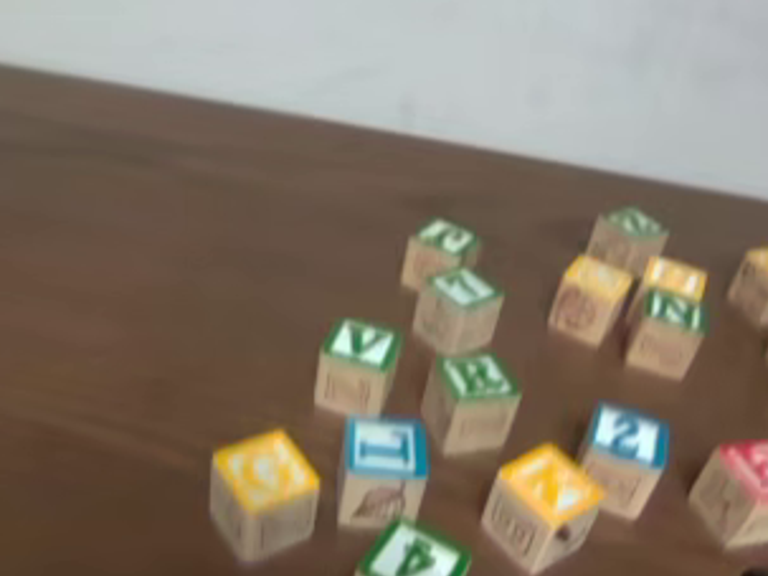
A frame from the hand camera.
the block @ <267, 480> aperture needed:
0.040 meters
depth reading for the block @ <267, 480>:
0.292 meters
